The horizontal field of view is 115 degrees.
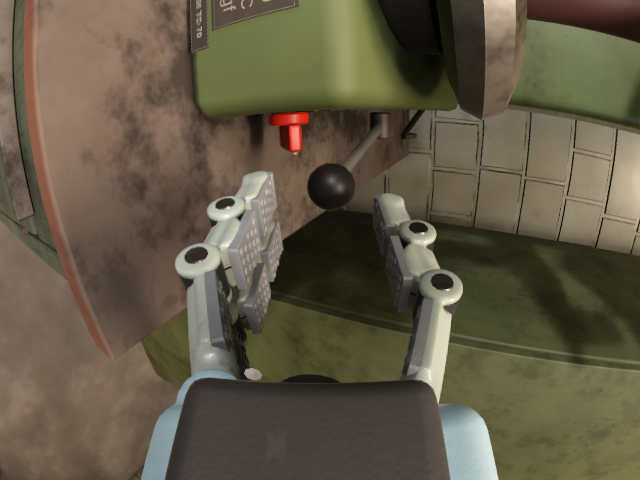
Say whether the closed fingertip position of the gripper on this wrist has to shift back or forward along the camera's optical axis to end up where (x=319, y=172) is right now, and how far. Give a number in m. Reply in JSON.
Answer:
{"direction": "forward", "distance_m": 0.026}

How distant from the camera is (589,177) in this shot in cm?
60.5

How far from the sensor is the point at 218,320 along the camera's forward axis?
2.91 inches

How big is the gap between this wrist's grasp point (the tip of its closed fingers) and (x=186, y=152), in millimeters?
110

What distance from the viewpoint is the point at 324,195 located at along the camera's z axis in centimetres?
17.0

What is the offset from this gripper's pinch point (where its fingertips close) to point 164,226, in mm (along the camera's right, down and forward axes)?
(-100, 0, 38)

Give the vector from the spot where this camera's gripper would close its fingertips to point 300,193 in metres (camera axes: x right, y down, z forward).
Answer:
(-0.023, -0.040, 0.185)

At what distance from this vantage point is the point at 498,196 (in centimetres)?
74.8

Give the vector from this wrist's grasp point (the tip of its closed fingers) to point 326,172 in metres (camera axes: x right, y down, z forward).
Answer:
(0.001, -0.028, 0.024)

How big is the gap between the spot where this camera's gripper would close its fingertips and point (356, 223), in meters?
0.705

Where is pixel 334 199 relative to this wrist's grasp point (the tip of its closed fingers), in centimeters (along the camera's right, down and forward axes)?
(0.5, -1.3, 2.6)

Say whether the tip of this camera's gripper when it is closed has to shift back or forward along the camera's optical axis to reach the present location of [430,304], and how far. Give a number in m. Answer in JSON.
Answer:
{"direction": "back", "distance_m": 0.054}

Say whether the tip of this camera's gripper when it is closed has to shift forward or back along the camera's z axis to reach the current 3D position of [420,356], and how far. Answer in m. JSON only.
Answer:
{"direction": "back", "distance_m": 0.068}

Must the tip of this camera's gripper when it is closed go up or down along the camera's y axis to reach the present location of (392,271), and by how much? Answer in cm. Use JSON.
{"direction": "down", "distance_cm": 2.0}

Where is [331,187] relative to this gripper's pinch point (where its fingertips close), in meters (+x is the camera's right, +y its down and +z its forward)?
(0.004, -0.019, 0.023)

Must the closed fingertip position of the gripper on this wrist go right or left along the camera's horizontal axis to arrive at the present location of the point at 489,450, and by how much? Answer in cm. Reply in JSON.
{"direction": "right", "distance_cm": 2.8}

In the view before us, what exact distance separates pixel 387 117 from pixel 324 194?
115 millimetres

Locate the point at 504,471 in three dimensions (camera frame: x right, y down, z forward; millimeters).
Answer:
(375, 471, 452)
